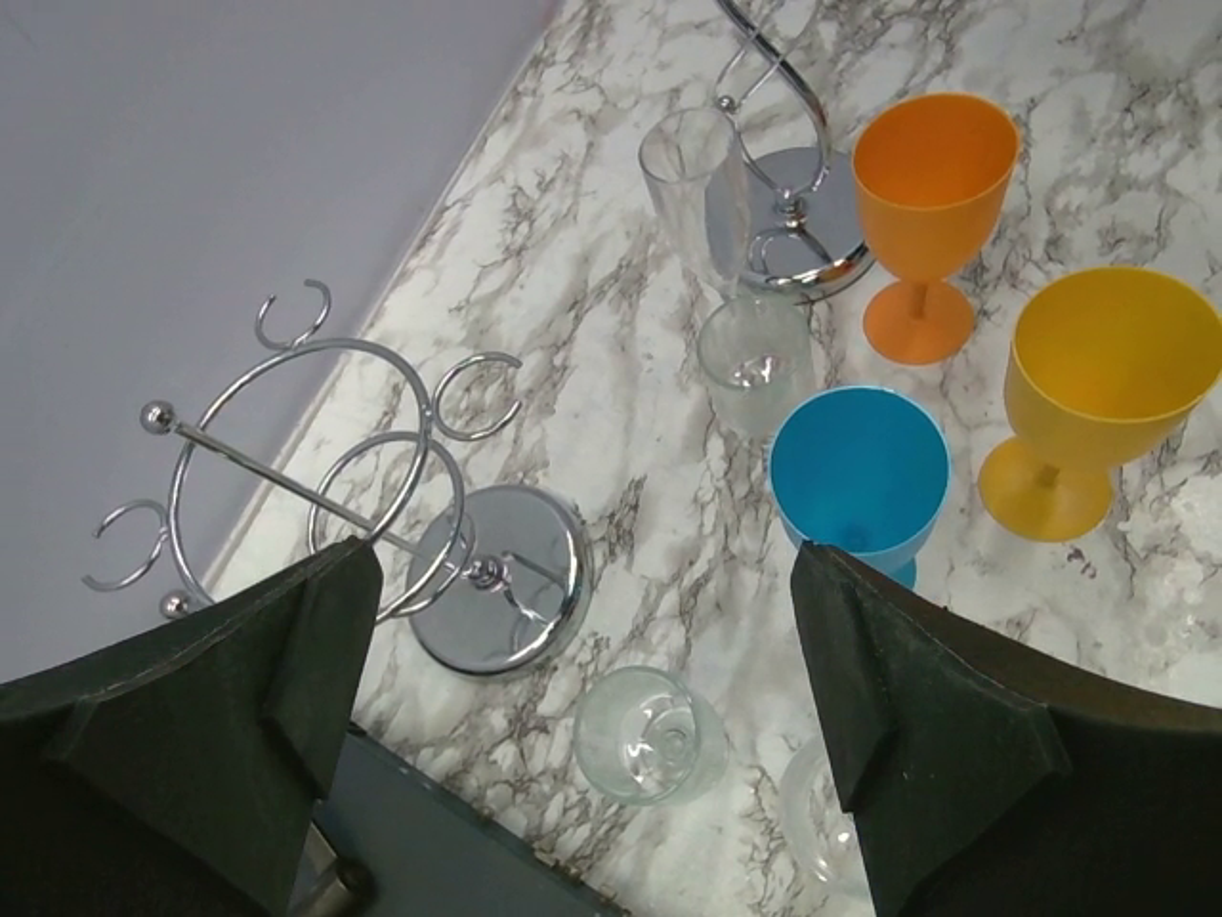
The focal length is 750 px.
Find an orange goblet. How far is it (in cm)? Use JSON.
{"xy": [936, 157], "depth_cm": 44.3}
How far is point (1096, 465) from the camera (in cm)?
36.4
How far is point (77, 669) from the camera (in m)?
0.084
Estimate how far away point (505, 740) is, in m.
0.514
